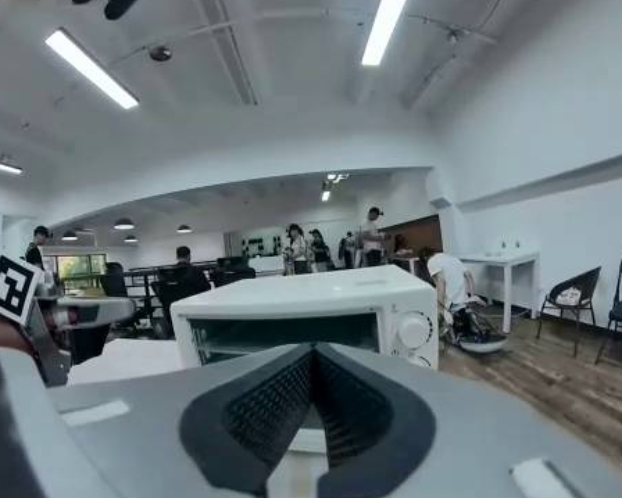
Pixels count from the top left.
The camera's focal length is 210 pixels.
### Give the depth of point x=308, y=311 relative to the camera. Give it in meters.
Looks like 0.27 metres.

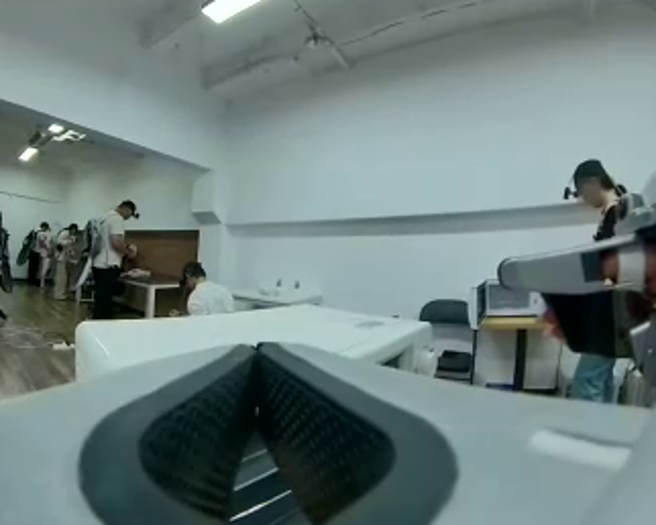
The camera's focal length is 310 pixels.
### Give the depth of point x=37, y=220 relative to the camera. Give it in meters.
Looks like 3.81 metres.

